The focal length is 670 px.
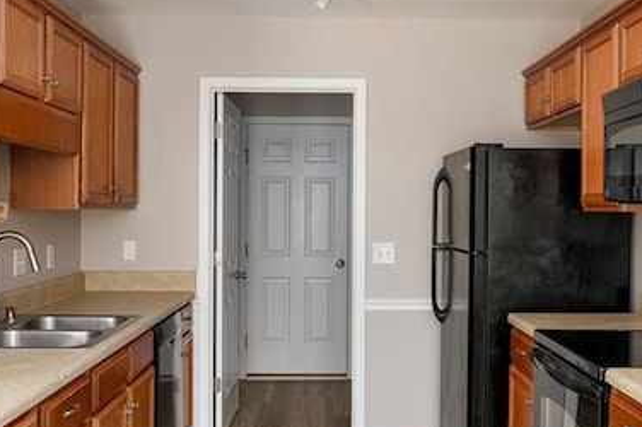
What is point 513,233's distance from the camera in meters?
2.95

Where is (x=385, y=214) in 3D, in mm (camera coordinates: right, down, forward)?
(358, 5, 3714)

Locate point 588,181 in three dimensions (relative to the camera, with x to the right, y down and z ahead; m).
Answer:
(1.11, -0.13, 2.75)

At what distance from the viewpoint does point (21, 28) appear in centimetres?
235

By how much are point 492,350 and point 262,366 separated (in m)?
2.82

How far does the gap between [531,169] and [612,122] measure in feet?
1.97

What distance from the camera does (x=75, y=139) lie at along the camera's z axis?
2896 millimetres

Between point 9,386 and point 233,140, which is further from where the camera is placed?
point 233,140

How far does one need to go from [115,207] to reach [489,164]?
1.89 m

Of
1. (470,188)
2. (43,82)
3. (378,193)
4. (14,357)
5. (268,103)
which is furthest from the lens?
(268,103)

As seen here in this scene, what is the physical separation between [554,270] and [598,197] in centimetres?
44

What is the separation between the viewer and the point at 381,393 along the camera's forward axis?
374 centimetres

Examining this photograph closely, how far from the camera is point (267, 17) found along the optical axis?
3.70 metres

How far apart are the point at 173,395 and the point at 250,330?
2.24 metres

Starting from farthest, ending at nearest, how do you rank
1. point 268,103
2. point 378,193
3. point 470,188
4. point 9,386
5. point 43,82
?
point 268,103 → point 378,193 → point 470,188 → point 43,82 → point 9,386

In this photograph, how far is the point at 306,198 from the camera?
5426 mm

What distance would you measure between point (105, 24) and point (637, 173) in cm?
289

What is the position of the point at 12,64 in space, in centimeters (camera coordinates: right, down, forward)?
(-103, -50, 229)

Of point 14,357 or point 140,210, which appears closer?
point 14,357

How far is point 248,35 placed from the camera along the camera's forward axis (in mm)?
3719

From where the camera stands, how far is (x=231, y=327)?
14.0ft

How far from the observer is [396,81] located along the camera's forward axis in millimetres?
3708

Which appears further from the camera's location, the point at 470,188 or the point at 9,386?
the point at 470,188
